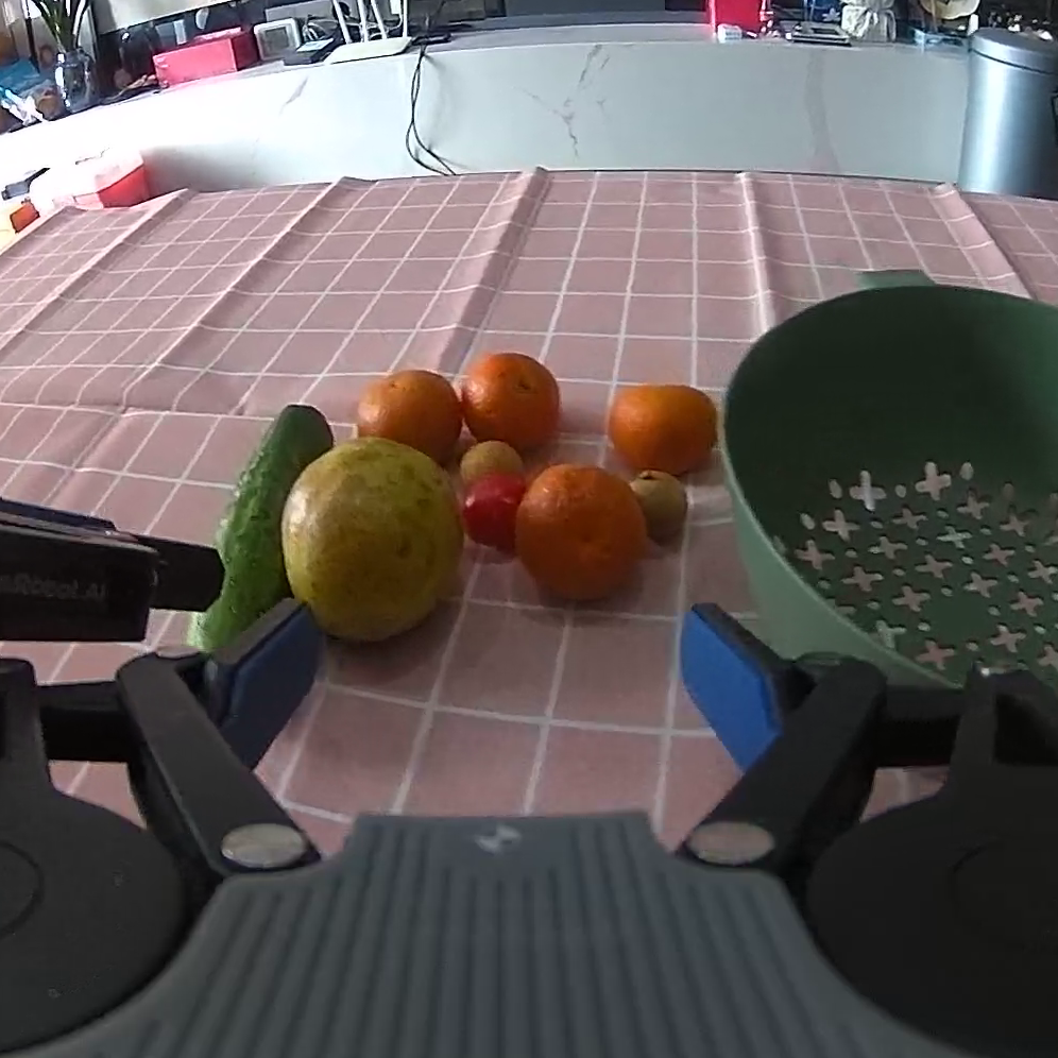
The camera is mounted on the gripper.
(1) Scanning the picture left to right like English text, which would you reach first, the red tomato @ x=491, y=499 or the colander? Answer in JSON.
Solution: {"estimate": "the red tomato"}
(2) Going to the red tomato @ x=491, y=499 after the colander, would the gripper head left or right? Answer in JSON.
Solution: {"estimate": "left"}
